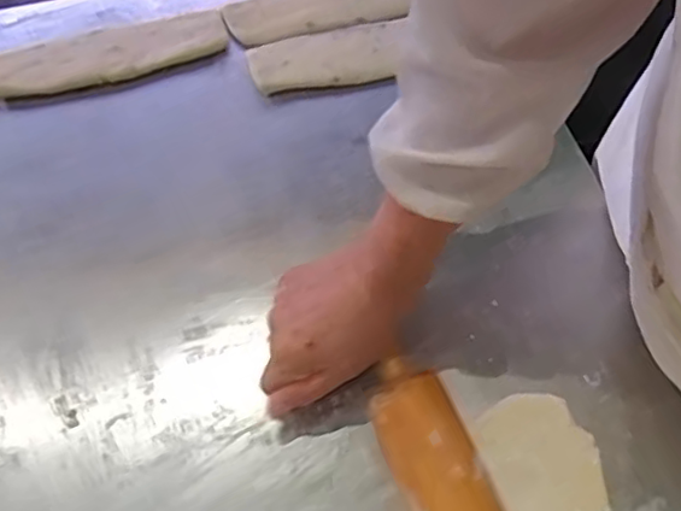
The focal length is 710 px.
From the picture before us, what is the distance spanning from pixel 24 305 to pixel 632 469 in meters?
0.462

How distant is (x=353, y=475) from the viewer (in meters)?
0.497

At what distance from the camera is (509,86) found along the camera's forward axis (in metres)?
0.358

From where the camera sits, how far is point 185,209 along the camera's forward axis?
1.987 feet

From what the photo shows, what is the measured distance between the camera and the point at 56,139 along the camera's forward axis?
2.074 feet

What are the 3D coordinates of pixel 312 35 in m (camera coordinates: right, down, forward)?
(-0.024, -0.210, 0.669)

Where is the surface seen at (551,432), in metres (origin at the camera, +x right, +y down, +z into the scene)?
(0.149, 0.122, 0.494)

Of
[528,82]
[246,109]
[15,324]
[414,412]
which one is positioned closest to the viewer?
[528,82]

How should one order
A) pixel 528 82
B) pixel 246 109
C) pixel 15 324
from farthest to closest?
pixel 246 109 → pixel 15 324 → pixel 528 82

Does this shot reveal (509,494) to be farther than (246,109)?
No

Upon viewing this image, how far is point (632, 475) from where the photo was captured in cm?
48.9

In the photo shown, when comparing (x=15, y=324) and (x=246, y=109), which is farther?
(x=246, y=109)

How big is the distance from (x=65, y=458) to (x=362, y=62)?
1.323ft

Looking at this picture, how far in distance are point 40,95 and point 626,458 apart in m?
0.565

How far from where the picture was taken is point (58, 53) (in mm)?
663

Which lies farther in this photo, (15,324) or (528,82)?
(15,324)

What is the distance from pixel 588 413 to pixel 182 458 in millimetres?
288

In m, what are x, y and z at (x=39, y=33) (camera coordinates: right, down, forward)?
(-0.281, -0.212, 0.690)

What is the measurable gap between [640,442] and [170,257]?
382 millimetres

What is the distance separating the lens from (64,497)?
19.75 inches

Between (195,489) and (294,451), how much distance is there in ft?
0.227

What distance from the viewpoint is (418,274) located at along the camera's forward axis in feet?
1.492

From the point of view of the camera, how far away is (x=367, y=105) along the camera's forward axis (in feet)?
2.084
